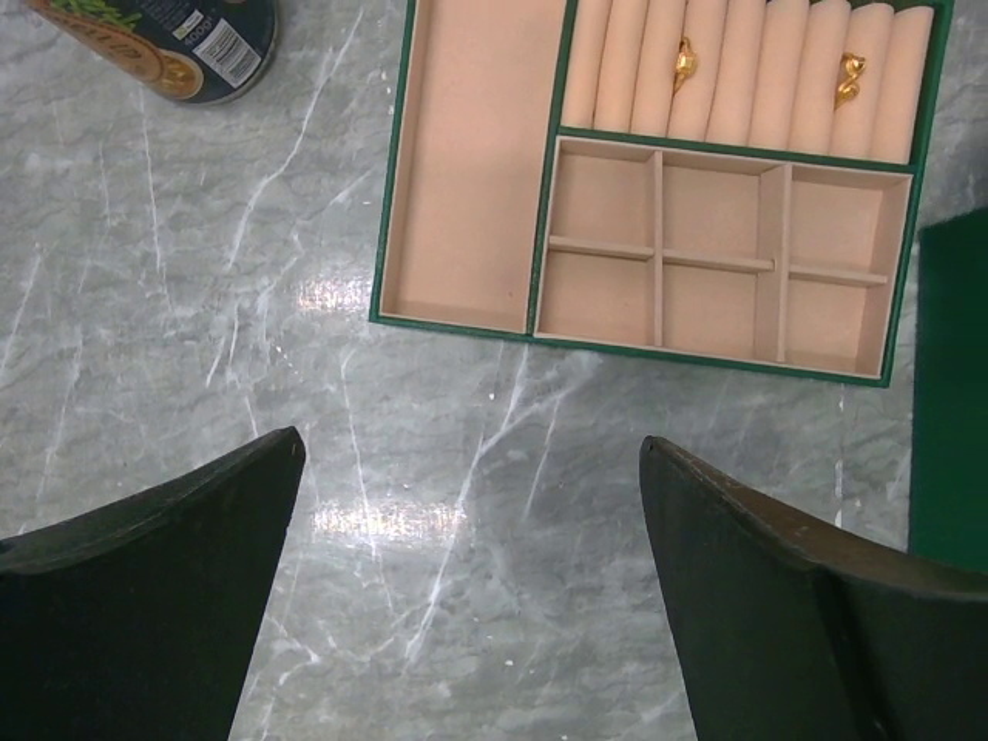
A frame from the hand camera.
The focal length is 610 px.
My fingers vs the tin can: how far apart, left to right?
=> 4.4 inches left.
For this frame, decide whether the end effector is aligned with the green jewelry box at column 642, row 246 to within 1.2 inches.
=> No.
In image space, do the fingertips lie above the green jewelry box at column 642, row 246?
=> No.
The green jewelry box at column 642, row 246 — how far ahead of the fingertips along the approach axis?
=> 4.8 inches.
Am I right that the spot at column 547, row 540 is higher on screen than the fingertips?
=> No.
